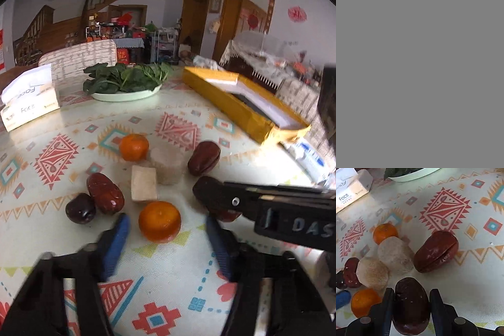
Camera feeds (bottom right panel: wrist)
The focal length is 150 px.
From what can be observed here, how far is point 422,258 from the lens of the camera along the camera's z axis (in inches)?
5.22

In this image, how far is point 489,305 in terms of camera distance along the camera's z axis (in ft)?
0.35

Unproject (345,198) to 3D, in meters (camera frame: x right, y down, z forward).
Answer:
(-0.205, -0.150, 0.349)

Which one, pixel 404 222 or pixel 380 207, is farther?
pixel 380 207

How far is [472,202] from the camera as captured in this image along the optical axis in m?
0.17

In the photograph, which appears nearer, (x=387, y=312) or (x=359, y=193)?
(x=387, y=312)

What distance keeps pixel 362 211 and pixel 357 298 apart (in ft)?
0.75

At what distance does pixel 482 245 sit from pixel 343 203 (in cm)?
38.4

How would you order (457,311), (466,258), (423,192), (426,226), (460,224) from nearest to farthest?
(457,311), (466,258), (460,224), (426,226), (423,192)

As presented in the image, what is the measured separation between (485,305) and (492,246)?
0.06 m

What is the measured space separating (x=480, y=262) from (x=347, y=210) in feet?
1.22

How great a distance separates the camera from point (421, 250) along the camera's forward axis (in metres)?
0.14

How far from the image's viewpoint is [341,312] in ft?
0.56

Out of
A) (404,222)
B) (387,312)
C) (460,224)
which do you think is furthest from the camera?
(404,222)

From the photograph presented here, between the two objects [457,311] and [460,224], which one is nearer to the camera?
[457,311]

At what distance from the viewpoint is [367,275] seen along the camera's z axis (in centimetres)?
14.4

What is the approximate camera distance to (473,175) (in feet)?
0.68

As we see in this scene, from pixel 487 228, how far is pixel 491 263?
43 millimetres

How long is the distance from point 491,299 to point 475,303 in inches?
0.55

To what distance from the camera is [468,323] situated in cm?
7.4

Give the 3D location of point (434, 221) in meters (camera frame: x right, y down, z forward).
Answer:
(0.018, -0.039, 0.185)

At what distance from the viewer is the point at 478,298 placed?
0.373 ft

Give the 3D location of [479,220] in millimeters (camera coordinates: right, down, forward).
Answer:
(68, -36, 156)
